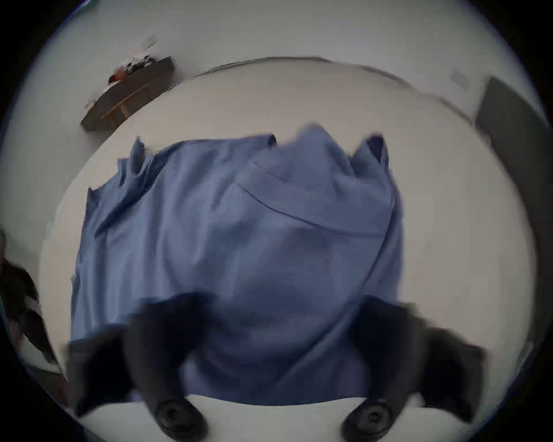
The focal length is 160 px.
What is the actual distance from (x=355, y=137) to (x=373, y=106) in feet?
0.47

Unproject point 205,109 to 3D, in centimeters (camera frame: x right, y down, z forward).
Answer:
(-13.6, -21.5, 24.7)

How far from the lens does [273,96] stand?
0.790 feet

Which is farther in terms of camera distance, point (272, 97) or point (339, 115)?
point (272, 97)

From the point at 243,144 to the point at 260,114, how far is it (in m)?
0.06

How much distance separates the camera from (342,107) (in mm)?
207

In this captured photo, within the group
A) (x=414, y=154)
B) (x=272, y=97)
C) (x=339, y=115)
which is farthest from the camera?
(x=272, y=97)

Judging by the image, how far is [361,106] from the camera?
0.690 ft

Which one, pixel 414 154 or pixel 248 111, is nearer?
pixel 414 154

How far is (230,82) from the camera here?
0.34 meters

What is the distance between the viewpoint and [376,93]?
263 mm

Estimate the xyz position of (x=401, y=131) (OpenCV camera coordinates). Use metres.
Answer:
(0.189, -0.137, 0.175)

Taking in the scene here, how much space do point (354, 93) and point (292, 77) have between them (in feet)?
0.57

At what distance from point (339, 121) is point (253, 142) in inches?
4.67

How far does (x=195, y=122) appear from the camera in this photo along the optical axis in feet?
0.74

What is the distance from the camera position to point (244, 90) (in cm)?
27.9

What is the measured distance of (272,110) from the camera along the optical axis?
0.21 metres

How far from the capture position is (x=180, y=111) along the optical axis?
275mm

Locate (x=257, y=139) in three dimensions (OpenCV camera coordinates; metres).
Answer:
(-0.025, -0.105, 0.193)

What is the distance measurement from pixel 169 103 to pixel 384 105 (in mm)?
578

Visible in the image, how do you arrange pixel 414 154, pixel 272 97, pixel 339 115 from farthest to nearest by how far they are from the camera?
1. pixel 272 97
2. pixel 339 115
3. pixel 414 154

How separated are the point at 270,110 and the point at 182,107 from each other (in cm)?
26.1
